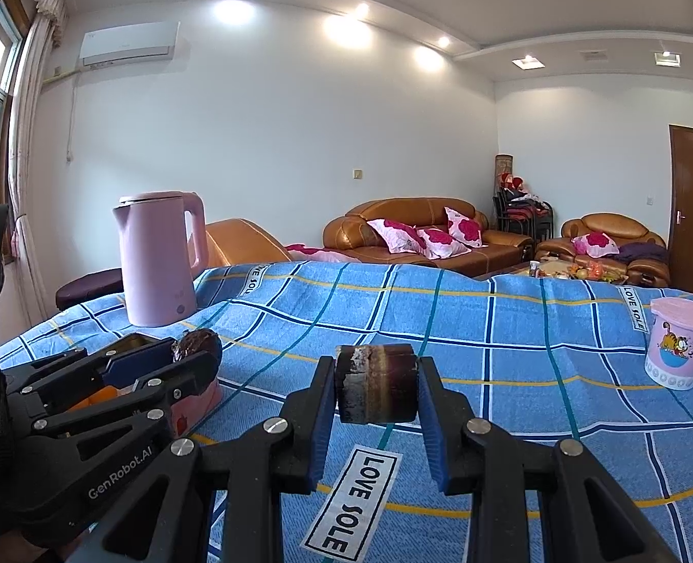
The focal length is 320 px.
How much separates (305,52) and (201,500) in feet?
9.957

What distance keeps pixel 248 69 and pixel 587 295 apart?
2.683 metres

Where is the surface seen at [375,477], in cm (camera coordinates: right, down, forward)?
(1.7, 13.5, 18.5)

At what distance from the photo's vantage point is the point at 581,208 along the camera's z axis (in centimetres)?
308.2

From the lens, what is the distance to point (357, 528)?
14.4 cm

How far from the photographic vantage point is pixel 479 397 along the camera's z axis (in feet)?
0.845

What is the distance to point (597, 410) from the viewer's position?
19.1 cm

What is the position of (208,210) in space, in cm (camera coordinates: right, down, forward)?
(-103.6, -52.3, 215.2)

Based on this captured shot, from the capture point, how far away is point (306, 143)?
2.472 metres

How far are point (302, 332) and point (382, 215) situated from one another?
95.13 inches

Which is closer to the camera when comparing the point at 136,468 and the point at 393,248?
the point at 136,468

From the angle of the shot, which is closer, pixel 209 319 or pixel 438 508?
pixel 438 508

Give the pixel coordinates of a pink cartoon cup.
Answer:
[682, 345]

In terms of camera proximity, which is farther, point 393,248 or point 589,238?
point 589,238

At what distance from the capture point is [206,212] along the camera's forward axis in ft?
7.040

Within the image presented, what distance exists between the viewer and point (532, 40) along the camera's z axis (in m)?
2.264

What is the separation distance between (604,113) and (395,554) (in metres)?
4.585

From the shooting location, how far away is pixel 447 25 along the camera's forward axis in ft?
8.142
